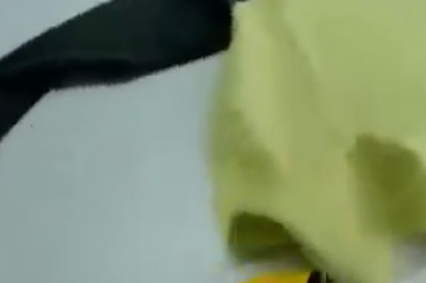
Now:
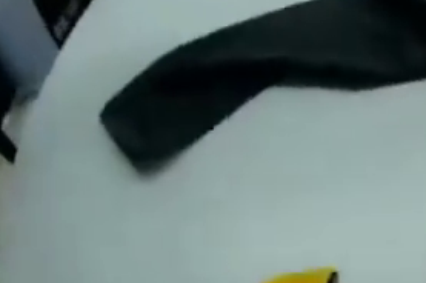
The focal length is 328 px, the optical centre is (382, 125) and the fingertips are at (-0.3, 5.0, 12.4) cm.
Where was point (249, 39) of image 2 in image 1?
[52, 42]
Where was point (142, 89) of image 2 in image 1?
out of view
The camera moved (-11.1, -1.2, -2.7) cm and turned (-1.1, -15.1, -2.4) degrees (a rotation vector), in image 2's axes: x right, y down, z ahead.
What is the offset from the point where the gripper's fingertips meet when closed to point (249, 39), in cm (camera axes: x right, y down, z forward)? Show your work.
Match in image 1: (52, 42)
Lens distortion: too large to triangulate
Depth ≈ 23.9 cm
Right of the camera ≈ -10.6 cm
Down from the camera ≈ -6.9 cm
From the fingertips = (right, down, depth) − fingertips = (-10.6, -6.9, 23.9) − (-0.3, 5.0, 12.4) = (-10.3, -11.9, 11.5) cm
Between the fingers? no
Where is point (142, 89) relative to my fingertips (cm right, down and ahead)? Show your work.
Match in image 1: out of view, so can't triangulate
Depth ≈ 20.5 cm
Right of the camera ≈ -18.9 cm
Down from the camera ≈ -2.8 cm
From the fingertips = (right, down, depth) − fingertips = (-18.9, -2.8, 20.5) − (-0.3, 5.0, 12.4) = (-18.6, -7.8, 8.1) cm
Between the fingers? no
